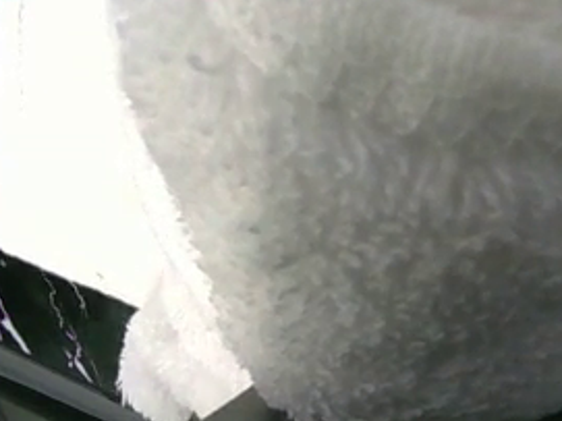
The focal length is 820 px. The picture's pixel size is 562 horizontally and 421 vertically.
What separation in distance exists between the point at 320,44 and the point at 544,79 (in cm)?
2.1

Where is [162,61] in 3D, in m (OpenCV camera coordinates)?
(-0.011, -0.015, 0.085)

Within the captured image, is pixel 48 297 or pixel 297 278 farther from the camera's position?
pixel 48 297

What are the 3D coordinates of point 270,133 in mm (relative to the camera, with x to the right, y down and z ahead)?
(-1, -7, 81)

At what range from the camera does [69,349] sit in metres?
0.338

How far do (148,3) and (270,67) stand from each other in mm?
15

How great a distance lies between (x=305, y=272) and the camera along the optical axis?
0.087 meters

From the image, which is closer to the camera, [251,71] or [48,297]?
[251,71]

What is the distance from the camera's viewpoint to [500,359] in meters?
0.089

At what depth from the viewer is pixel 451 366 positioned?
0.293 ft

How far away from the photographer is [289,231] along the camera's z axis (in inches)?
3.35

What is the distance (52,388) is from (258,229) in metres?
0.307

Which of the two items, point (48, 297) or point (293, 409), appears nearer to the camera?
point (293, 409)

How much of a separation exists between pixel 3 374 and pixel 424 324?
0.339 meters

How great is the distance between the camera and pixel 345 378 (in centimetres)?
9.4

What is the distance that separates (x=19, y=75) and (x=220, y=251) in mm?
164

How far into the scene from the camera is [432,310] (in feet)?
0.276

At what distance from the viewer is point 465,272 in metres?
0.080

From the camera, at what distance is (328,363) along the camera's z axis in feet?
0.306

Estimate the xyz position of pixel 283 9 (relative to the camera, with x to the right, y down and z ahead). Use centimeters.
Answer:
(0.0, -1.8, 7.5)
